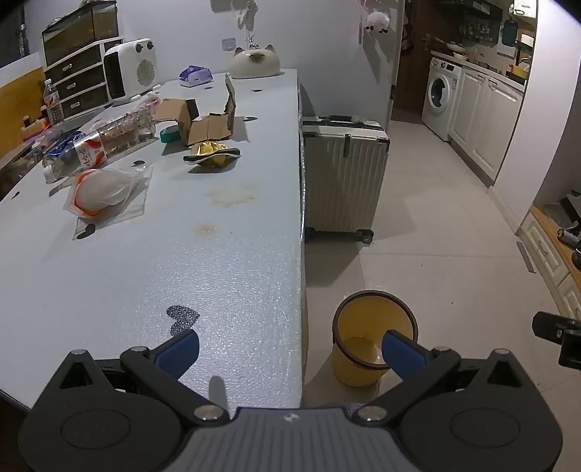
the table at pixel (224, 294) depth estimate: 199 mm.
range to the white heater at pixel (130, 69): 707 mm.
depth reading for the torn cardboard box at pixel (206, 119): 481 mm.
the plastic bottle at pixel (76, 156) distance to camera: 357 mm.
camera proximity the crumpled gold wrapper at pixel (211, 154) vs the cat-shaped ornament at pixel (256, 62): The crumpled gold wrapper.
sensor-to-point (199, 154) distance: 331 mm.
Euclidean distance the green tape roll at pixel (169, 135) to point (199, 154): 150 mm.
